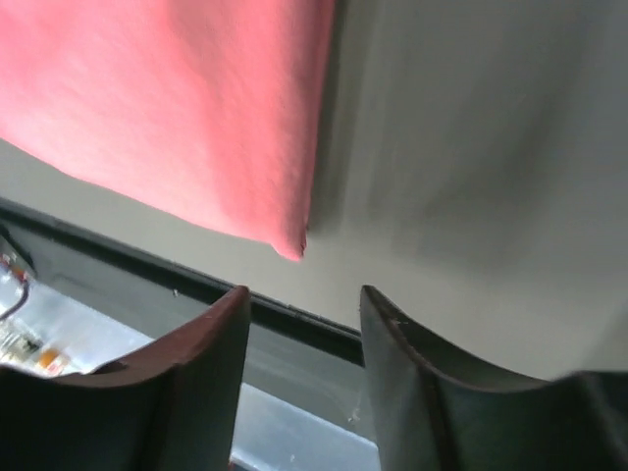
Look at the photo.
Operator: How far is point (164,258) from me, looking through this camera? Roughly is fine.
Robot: Around 0.27 m
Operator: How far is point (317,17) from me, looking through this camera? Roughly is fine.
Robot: Around 0.10 m
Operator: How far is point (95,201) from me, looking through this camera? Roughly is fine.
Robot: Around 0.26 m
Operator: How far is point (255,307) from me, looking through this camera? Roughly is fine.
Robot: Around 0.27 m
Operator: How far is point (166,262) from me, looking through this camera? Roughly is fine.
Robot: Around 0.29 m
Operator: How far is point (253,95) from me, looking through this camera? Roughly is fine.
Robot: Around 0.11 m
